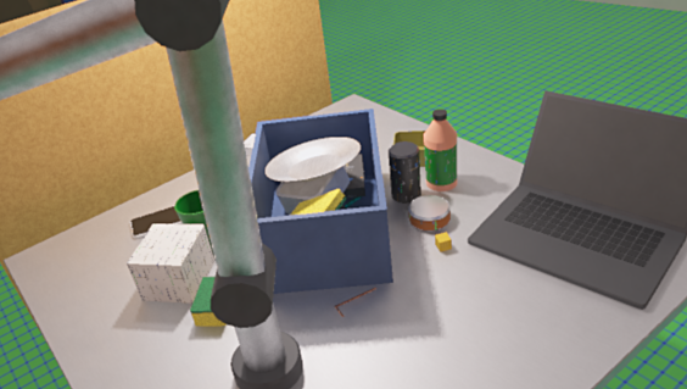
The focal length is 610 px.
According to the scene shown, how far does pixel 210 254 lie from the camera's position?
1.220 meters

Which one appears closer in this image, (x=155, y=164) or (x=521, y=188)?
(x=521, y=188)

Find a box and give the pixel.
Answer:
[171,262]

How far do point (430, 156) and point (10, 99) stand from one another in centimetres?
94.3

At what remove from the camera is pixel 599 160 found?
122.3 cm

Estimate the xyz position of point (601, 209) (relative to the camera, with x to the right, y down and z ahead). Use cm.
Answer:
(50.9, 2.9, 122.6)

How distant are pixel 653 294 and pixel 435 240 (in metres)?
0.383

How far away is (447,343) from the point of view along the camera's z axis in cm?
100.4

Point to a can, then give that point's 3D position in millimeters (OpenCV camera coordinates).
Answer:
(405, 172), at (129, -46, 1285)

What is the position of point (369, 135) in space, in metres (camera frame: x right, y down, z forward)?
(0.059, -0.132, 1.379)

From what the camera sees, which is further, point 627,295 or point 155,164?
point 155,164

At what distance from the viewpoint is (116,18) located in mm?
645

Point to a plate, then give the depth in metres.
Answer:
[312,160], 1.283 metres

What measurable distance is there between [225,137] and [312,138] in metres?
0.666

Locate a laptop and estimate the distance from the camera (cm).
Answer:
(604, 195), 122.1 cm

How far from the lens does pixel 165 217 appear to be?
4.540 ft

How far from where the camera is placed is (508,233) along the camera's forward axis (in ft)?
3.924

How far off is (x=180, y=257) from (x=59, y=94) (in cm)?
58.6

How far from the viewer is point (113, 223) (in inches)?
55.20

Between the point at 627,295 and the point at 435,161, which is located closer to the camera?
the point at 627,295

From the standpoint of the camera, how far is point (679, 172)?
114.1cm
